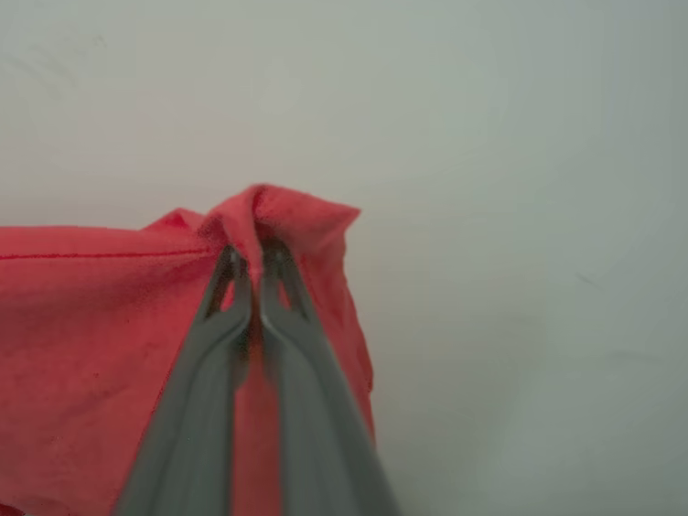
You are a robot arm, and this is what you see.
Point (656, 286) farther than point (217, 146) by? Answer in inches.
1.9 inches.
Estimate how far from the lens point (69, 59) is. Answer in inches.
6.5 inches.
Has point (684, 256) got more than 20 inches of space between it and the camera?
No.
